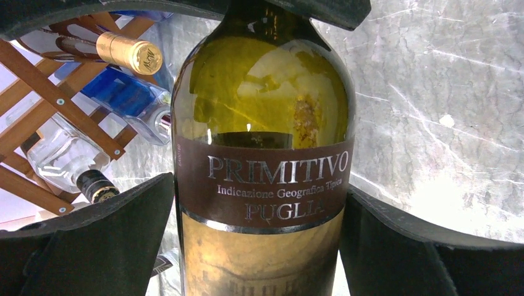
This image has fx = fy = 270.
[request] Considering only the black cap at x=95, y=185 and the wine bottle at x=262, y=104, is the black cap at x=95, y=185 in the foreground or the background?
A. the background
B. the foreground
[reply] A
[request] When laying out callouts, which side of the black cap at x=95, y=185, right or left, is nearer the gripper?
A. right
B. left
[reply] A
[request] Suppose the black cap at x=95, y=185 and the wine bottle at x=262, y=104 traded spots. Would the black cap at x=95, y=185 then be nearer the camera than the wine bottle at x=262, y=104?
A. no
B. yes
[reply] B
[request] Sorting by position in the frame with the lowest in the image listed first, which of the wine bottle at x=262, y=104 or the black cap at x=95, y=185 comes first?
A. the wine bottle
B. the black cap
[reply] B
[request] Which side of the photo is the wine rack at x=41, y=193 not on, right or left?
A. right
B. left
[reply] A
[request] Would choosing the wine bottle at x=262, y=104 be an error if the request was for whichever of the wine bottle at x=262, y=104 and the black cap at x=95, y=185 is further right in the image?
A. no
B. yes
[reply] A
